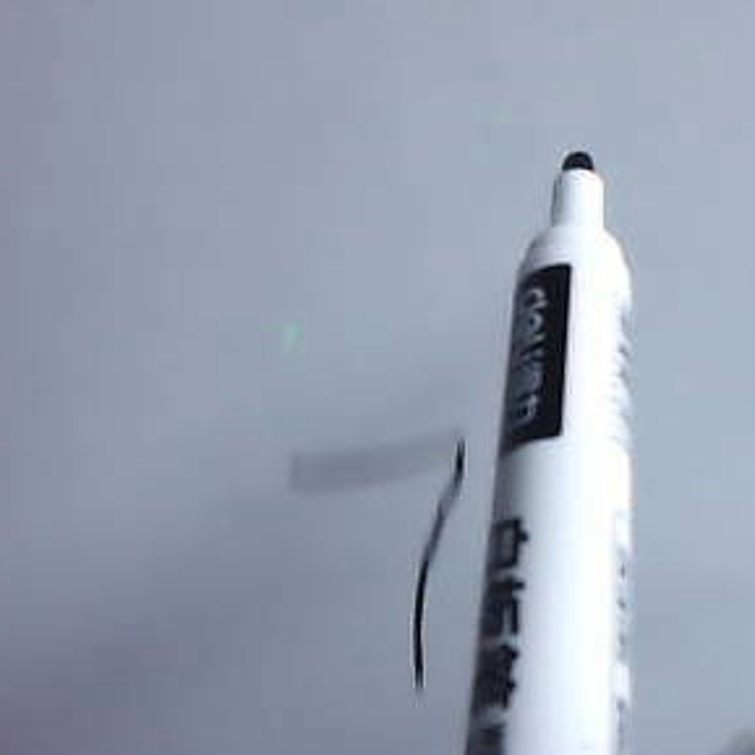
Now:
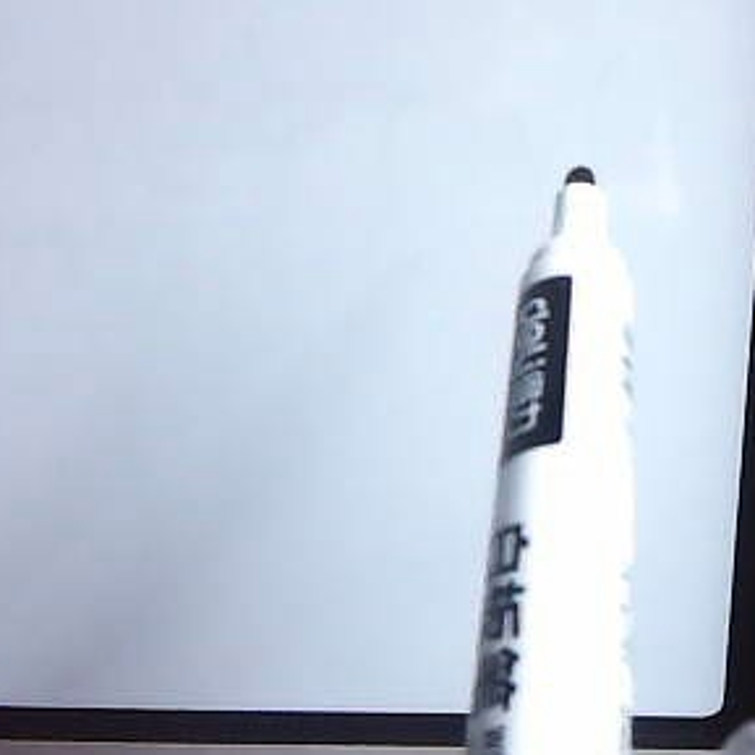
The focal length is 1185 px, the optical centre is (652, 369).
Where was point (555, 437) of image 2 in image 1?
moved
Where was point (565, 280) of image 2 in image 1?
moved
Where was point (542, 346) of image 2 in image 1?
moved
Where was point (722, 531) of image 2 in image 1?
out of view
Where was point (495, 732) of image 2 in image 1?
on the gripper
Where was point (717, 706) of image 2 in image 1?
out of view
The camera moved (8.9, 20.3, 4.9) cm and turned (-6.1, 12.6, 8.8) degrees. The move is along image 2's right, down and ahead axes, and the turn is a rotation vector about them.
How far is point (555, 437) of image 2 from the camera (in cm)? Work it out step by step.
In image 1: it moved, so can't triangulate
Depth by eye ≈ 12.0 cm
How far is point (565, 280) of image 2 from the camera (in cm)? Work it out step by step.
In image 1: it moved, so can't triangulate
Depth by eye ≈ 13.6 cm
